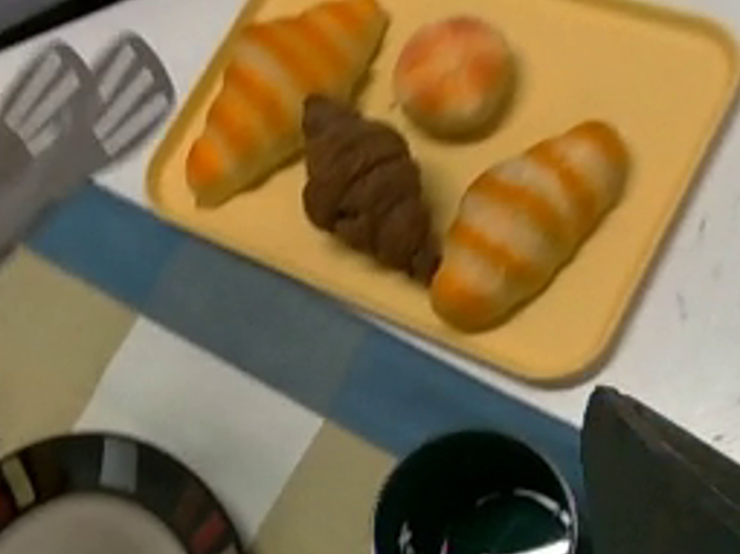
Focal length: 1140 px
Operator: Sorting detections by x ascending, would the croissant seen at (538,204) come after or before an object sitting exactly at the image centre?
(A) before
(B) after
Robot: B
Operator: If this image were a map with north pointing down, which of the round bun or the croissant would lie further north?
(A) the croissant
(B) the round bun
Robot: A
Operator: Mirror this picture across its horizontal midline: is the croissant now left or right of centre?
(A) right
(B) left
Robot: A
